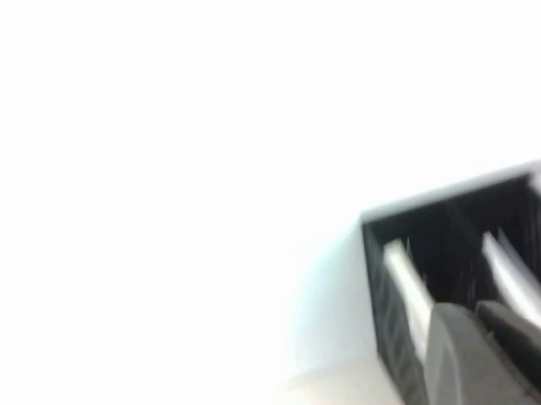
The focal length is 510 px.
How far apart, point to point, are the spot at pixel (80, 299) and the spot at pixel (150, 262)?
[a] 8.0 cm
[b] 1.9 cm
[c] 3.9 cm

a

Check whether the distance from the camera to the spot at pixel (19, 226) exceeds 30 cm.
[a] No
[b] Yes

b

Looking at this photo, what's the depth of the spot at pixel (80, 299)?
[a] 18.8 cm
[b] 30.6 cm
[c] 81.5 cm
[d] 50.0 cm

d

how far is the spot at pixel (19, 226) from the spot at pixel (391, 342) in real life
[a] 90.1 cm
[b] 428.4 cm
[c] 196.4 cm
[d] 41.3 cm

d

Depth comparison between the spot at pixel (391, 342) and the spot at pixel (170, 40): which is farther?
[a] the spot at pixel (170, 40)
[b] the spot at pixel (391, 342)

b

